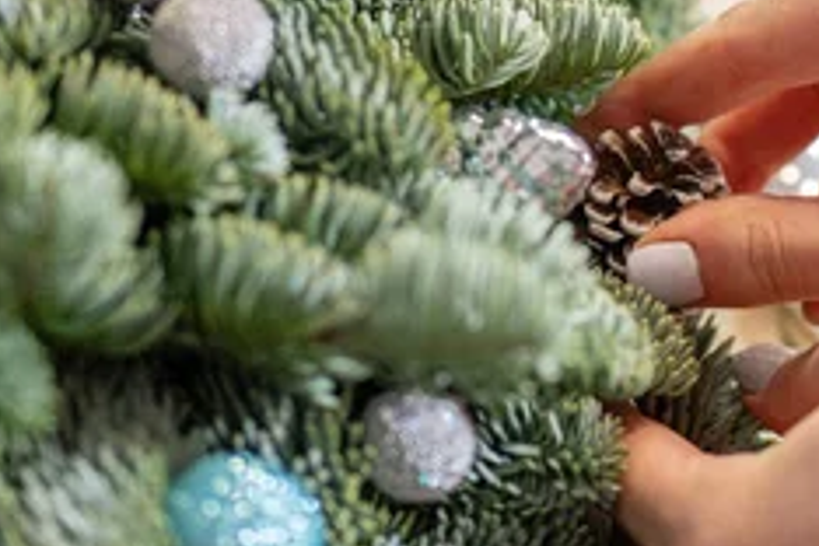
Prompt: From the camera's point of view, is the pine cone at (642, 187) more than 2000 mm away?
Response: no

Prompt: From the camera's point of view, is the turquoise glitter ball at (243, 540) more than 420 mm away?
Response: yes

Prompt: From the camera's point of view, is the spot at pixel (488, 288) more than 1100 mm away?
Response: no

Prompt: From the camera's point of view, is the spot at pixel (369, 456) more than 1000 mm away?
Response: no

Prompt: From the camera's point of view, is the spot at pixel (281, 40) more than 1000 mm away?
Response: no

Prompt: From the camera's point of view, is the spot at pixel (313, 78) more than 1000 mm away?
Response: no

